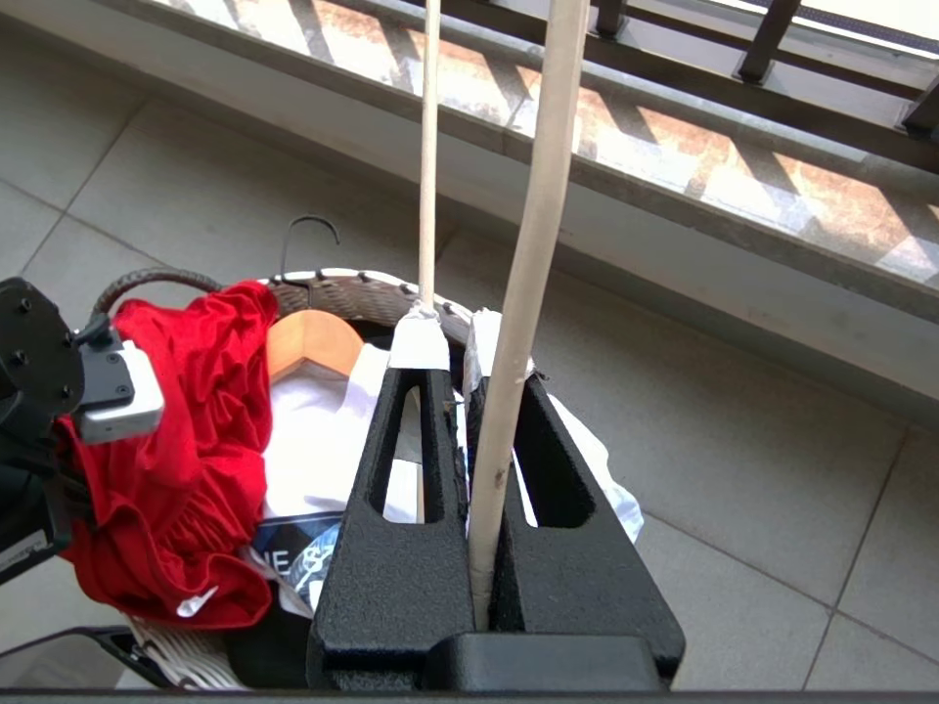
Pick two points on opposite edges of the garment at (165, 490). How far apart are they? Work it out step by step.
True size ≈ 21.1 cm
Edge pixels: (163, 621), (170, 308)
Size in the image = √((170 - 163)² + (621 - 308)²) = 313 px
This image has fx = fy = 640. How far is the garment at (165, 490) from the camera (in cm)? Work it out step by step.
Distance from the camera = focal length × true size / size in the image = 640 × 21.1 / 313 = 43.1 cm
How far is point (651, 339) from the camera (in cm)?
78.8
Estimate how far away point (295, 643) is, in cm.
46.4
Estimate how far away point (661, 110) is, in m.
0.573
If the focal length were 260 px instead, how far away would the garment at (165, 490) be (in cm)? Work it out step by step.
Distance from the camera = focal length × true size / size in the image = 260 × 21.1 / 313 = 17.5 cm
